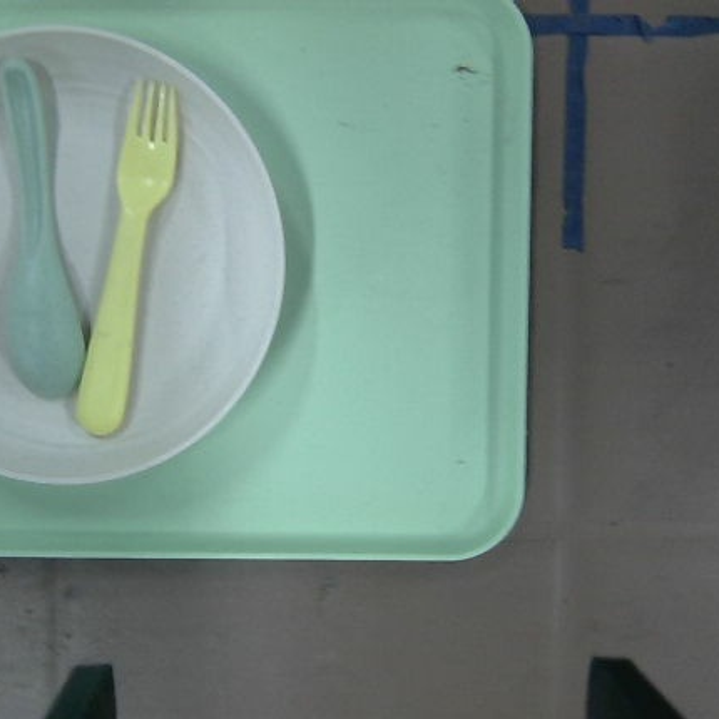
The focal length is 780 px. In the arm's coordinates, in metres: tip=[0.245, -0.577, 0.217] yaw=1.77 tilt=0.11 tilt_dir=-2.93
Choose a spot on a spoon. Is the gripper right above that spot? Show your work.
Spoon: at (45, 341)
Going straight down, the gripper lands at: (316, 520)
Error right in the image ≈ -0.127 m
Error up in the image ≈ 0.089 m
Image right, in the arm's axes = (cos(yaw), sin(yaw)) = (cos(1.77), sin(1.77)) = (-0.198, 0.980)
Image up, in the arm's axes = (-sin(yaw), cos(yaw)) = (-0.980, -0.198)
Move = error right × image right + error up × image up = -0.127 × (-0.198, 0.980) + 0.089 × (-0.980, -0.198) = (-0.062, -0.142) m
New position = tip + move = (0.245, -0.577) + (-0.062, -0.142) = (0.183, -0.719) m
Distance to move = √((-0.062)² + (-0.142)²) = 0.155 m
Lined up (within 0.02 m)? 0.155 ≥ 0.02, so no
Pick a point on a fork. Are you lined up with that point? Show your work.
Fork: at (142, 176)
Going straight down, the gripper lands at: (316, 520)
Error right in the image ≈ -0.078 m
Error up in the image ≈ 0.164 m
Image right, in the arm's axes = (cos(yaw), sin(yaw)) = (cos(1.77), sin(1.77)) = (-0.198, 0.980)
Image up, in the arm's axes = (-sin(yaw), cos(yaw)) = (-0.980, -0.198)
Move = error right × image right + error up × image up = -0.078 × (-0.198, 0.980) + 0.164 × (-0.980, -0.198) = (-0.145, -0.109) m
New position = tip + move = (0.245, -0.577) + (-0.145, -0.109) = (0.100, -0.686) m
Distance to move = √((-0.145)² + (-0.109)²) = 0.181 m
Lined up (within 0.02 m)? 0.181 ≥ 0.02, so no
